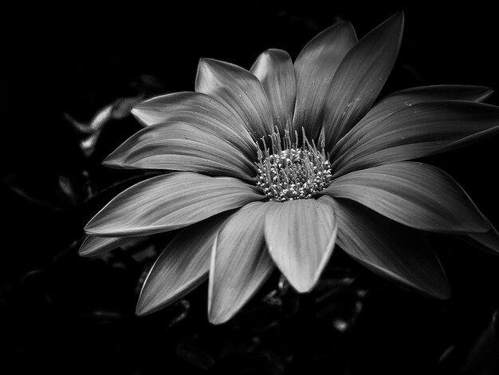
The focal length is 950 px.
how far the elongated petal at (170, 204) from the flower disc florets at (292, 168)
[m] A rough figure will do. -> 0.04
How far from the camera would you say the elongated petal at (170, 204) is, in m? A rough figure will do. -> 0.19
Depth to the flower disc florets, please. [m] A rough figure will do. -> 0.22
Say whether the spot at (2, 77) is located less than 0.54 m from the camera that shot this. -> yes
i need the depth for the spot at (37, 219)
[m] A rough figure will do. -> 0.24
